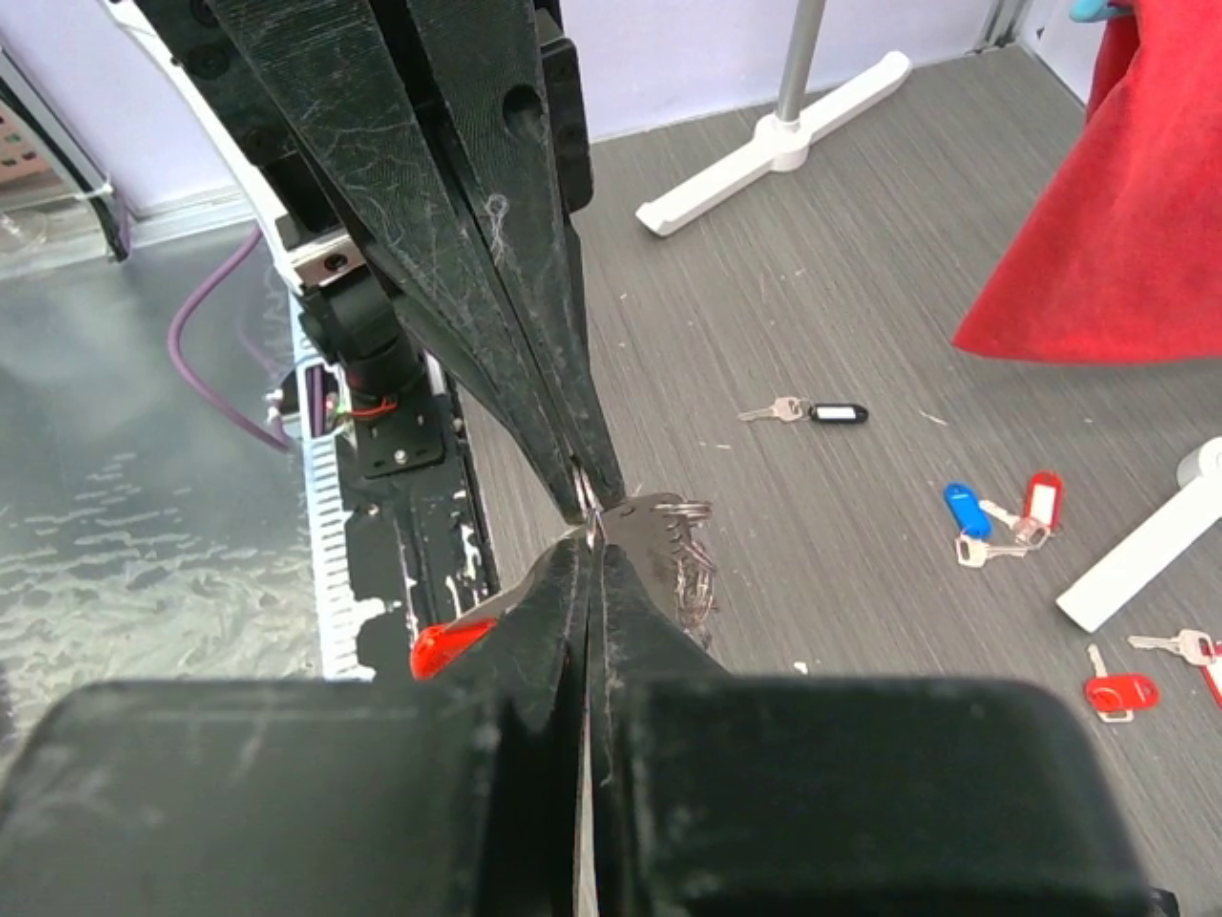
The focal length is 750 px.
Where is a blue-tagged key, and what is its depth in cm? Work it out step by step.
Pixel: (961, 497)
Edges: (952, 482), (983, 539)
Apparent size = sqrt((983 - 952)^2 + (539 - 482)^2) = 65 px
Actual size ≈ 4.9 cm
Distance = focal length * actual size / apparent size = 750 * 4.9 / 65 = 56.5 cm
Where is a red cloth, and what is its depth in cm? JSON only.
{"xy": [1110, 277], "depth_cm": 42.3}
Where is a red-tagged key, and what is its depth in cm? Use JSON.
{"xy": [1041, 507], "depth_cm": 56.0}
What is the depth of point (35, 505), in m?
0.622
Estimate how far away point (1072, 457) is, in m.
0.585
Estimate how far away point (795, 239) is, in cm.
71.5
